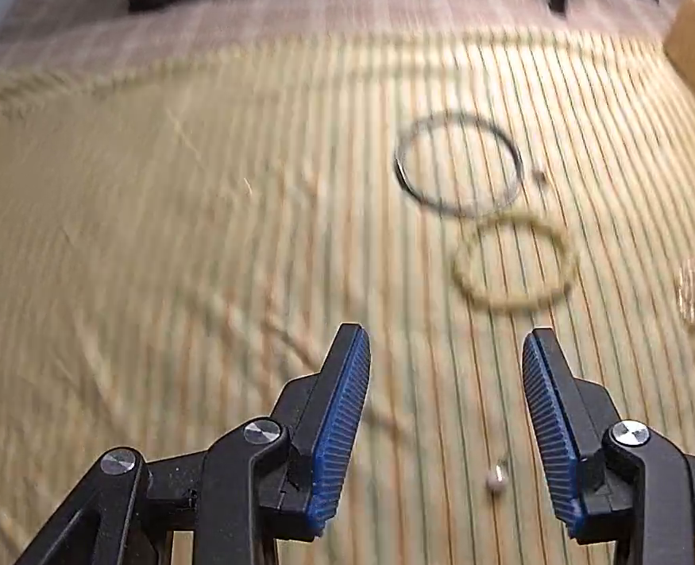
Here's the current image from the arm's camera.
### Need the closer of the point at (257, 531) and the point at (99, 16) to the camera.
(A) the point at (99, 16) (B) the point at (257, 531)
B

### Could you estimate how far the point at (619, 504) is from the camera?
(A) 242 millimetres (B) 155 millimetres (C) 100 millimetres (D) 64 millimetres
D

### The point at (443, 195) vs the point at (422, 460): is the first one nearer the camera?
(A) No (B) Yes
A

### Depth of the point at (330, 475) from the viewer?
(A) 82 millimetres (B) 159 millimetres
A

